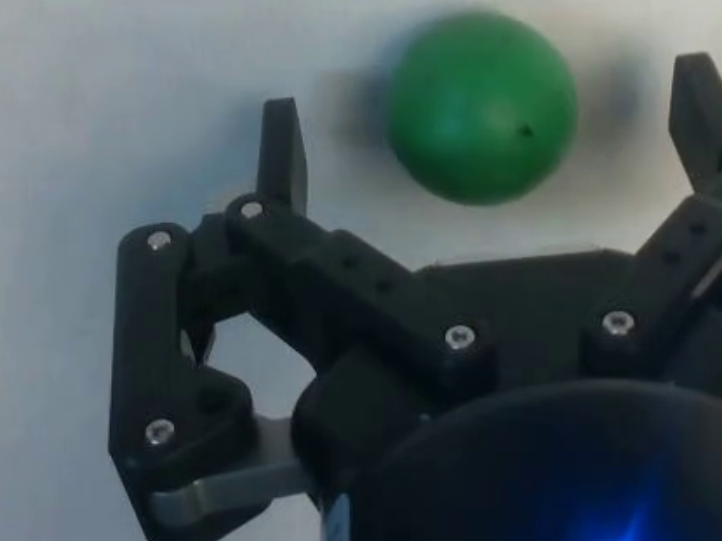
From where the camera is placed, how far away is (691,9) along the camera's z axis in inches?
9.86

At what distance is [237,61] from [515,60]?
0.073 metres

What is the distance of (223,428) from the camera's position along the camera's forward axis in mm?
145

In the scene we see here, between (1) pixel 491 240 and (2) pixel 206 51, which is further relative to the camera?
(1) pixel 491 240

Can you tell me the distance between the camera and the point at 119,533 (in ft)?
1.187

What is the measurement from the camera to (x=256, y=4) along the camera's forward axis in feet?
0.825

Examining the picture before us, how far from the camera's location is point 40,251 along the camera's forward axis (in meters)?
0.295

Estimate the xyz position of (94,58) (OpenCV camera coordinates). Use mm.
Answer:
(-66, -52, 261)

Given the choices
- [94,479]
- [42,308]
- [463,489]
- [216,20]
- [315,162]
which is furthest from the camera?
[94,479]

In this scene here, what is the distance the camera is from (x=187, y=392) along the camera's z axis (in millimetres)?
150

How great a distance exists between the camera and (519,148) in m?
0.227

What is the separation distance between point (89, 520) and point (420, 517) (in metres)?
0.271

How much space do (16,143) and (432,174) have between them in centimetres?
11.3

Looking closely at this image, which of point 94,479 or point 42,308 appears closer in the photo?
point 42,308

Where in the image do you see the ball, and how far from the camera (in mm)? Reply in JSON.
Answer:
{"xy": [479, 108], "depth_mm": 224}

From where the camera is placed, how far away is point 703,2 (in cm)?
25.0

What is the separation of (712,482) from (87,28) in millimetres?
196

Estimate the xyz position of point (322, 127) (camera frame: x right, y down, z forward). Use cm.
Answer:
(-1.0, -3.7, 27.0)
